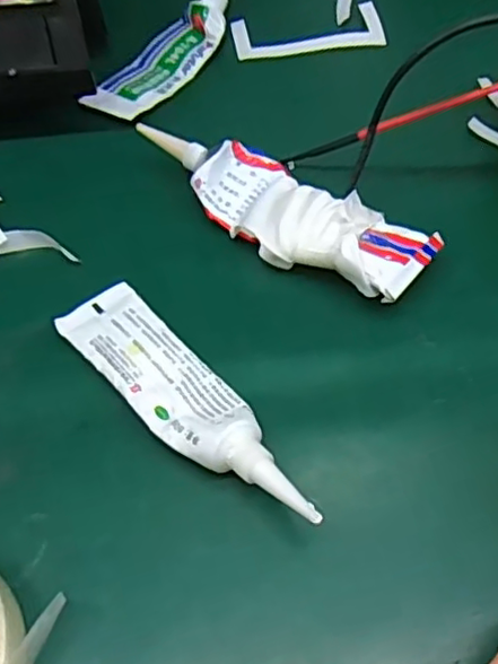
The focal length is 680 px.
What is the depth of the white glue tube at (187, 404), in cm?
28.6
